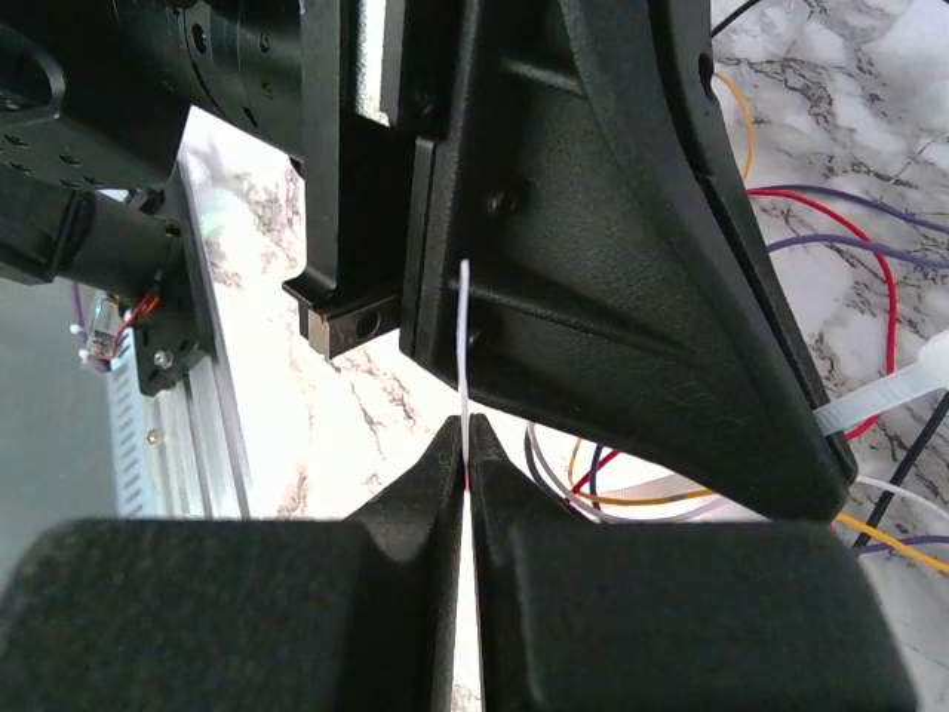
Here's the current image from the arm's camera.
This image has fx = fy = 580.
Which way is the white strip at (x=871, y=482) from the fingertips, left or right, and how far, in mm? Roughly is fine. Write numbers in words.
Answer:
Right one hundred twenty-two millimetres
